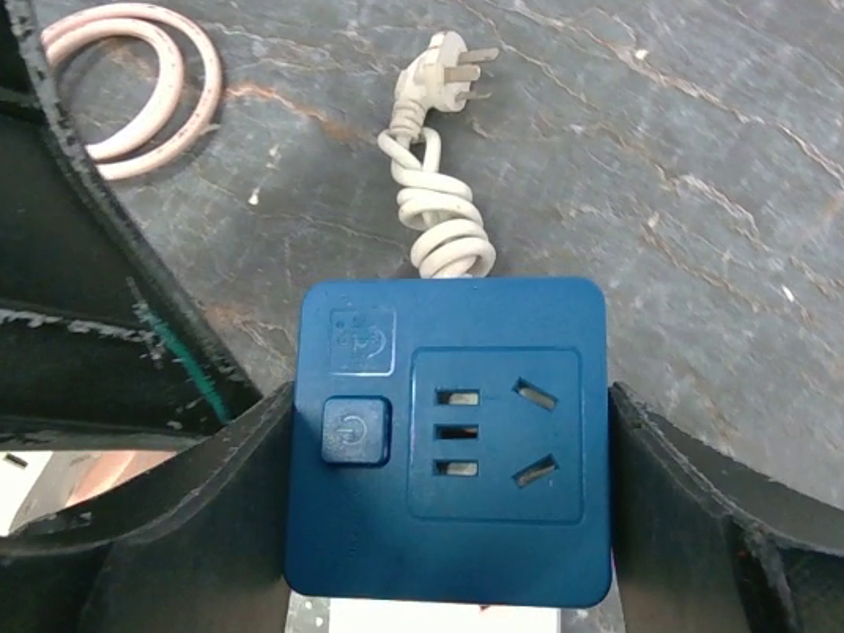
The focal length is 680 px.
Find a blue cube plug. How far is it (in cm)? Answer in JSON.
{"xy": [449, 462], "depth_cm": 12.3}
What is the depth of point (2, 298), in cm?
12.3
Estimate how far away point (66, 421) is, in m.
0.132
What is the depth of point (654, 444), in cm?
10.7
